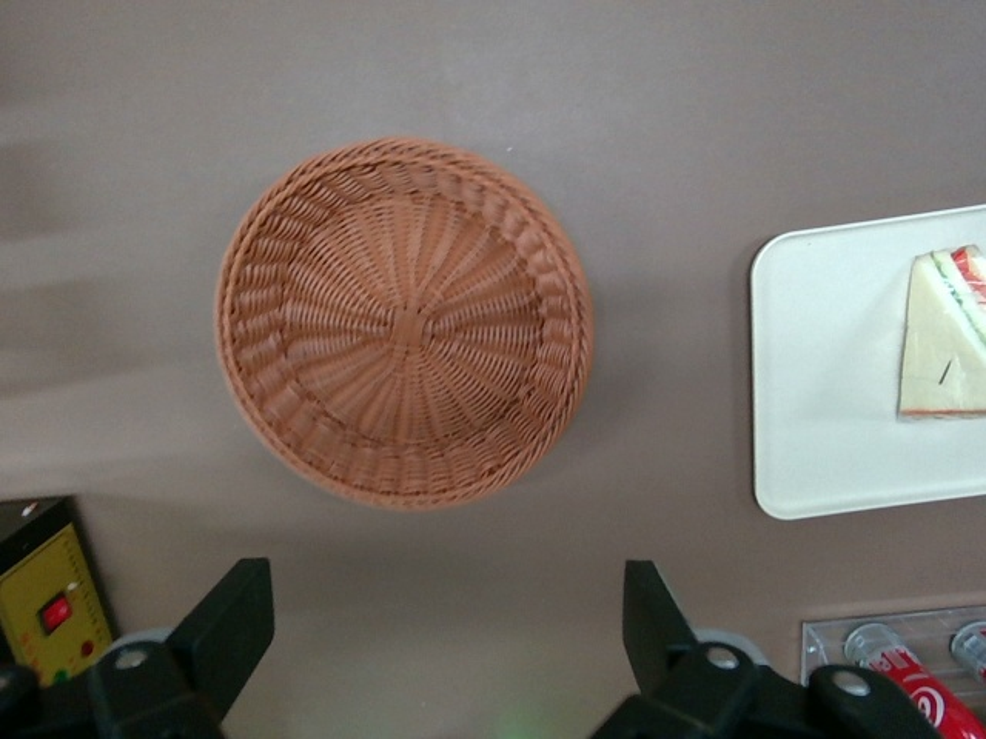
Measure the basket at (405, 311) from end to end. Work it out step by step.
Real size ~ 28.8 cm
Endpoints: (217, 324), (590, 324)
Apparent size = 590 - 217 = 373 px
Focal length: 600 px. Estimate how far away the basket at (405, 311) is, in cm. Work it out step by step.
Depth = focal length * real size / apparent size = 600 * 28.8 / 373 = 46.3 cm
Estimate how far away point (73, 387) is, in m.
0.535
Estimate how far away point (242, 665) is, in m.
0.131
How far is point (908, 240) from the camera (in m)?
0.493
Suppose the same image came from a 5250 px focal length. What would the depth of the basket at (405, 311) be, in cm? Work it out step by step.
Depth = focal length * real size / apparent size = 5250 * 28.8 / 373 = 405.4 cm
